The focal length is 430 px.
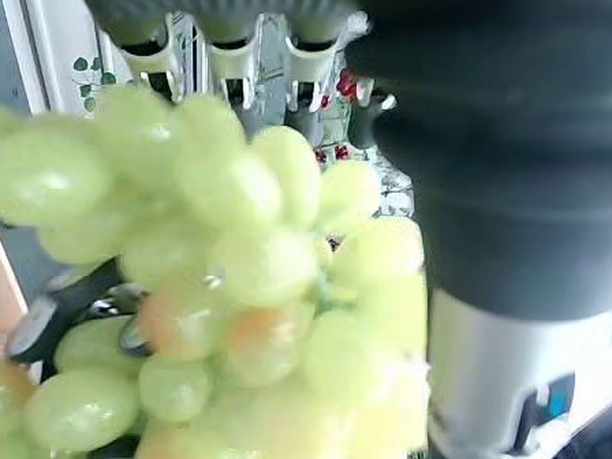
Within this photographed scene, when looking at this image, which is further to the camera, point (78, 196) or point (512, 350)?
point (78, 196)

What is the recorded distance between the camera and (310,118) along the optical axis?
15.5 centimetres

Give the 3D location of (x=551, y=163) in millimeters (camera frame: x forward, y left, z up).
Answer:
(55, -29, 8)

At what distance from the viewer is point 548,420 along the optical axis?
0.239 feet

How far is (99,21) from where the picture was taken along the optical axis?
0.093 meters

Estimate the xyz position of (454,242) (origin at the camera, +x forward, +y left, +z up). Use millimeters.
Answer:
(67, -22, -2)

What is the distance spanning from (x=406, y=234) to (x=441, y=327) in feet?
0.228

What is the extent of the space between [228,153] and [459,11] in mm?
77

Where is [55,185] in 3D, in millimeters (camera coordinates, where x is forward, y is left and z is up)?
(110, 66, 12)

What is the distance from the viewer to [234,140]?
12.8 cm

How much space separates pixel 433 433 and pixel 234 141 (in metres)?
0.092

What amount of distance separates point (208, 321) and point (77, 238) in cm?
4.6

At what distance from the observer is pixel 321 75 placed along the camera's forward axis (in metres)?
0.139

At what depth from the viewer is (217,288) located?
0.118 m

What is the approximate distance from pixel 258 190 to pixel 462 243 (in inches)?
2.59

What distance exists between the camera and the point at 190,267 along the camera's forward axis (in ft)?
0.398

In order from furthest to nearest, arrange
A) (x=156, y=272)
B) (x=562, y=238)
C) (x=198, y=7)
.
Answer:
(x=156, y=272)
(x=198, y=7)
(x=562, y=238)

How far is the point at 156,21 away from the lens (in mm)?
93

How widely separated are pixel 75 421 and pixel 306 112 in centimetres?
12.3

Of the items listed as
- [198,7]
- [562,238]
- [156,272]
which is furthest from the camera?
[156,272]

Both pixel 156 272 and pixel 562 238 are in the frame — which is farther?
pixel 156 272

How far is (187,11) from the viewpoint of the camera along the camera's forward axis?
0.282 ft

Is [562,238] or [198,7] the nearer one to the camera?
[562,238]
